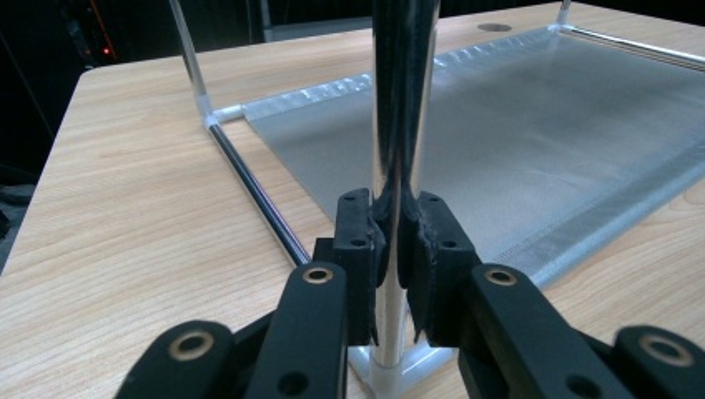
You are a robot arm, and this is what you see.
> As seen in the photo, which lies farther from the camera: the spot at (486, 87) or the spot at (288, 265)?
spot at (486, 87)
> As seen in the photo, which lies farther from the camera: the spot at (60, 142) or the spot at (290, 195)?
spot at (60, 142)
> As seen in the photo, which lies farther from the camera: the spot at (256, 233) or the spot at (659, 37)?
spot at (659, 37)
